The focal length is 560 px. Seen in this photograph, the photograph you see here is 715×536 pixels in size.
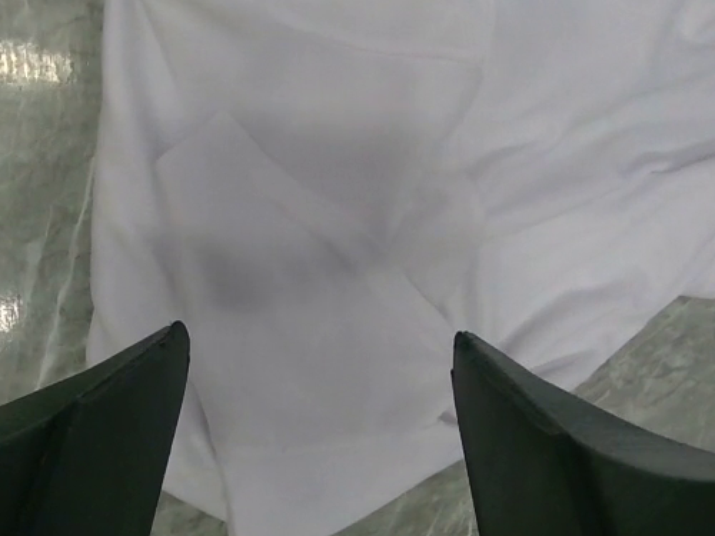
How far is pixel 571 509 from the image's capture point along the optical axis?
0.242ft

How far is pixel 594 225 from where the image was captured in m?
0.324

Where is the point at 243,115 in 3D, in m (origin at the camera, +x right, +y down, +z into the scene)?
(-0.047, -0.062, 0.228)

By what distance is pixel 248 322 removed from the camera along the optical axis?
250 millimetres

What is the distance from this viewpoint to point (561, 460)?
0.077 m

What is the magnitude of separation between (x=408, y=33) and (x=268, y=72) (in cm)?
6.7

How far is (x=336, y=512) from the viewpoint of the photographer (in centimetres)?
29.5

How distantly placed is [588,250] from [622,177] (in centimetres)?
4.6

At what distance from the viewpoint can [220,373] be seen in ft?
0.821

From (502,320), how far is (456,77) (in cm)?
13.2

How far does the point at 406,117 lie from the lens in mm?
259

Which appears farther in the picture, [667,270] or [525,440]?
[667,270]

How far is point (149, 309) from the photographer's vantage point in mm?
230

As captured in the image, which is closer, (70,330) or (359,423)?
(70,330)

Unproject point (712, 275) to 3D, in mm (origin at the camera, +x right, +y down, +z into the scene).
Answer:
(239, 5, 381)

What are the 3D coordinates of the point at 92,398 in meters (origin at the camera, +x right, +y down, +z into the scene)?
(-0.045, 0.022, 0.094)

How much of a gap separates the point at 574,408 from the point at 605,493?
0.101 ft

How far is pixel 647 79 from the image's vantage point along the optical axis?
0.315m

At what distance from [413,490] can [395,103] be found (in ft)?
0.691

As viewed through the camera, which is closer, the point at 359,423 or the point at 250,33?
the point at 250,33

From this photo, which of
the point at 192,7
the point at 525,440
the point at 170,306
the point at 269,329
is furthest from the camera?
the point at 269,329

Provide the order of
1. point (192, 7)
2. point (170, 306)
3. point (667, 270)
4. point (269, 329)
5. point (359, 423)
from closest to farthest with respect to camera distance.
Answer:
point (192, 7), point (170, 306), point (269, 329), point (359, 423), point (667, 270)

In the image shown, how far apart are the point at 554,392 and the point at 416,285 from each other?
18.1cm
